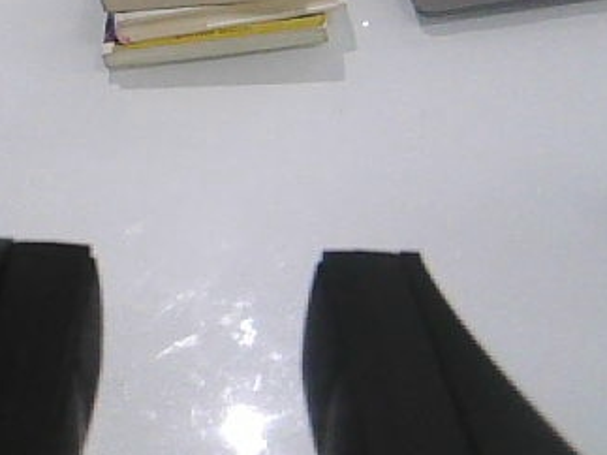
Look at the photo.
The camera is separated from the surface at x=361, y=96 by 579 mm.
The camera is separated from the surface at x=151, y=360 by 463 mm.
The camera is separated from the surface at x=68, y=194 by 542 mm.
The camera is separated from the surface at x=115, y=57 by 611 mm.
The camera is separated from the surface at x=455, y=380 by 94 mm.
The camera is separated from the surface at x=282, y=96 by 585 mm.
